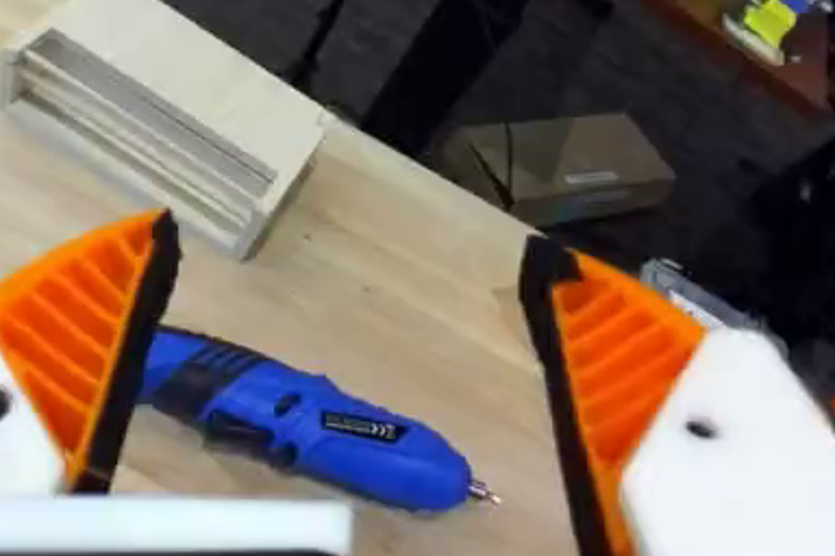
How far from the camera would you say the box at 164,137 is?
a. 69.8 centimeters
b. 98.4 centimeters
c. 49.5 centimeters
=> c
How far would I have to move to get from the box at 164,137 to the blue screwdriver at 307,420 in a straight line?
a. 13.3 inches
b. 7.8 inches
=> b
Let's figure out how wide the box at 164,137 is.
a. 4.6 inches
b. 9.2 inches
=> a
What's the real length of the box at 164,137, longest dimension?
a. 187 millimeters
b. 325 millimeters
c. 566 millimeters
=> a
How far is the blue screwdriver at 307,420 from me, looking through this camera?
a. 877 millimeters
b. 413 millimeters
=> b
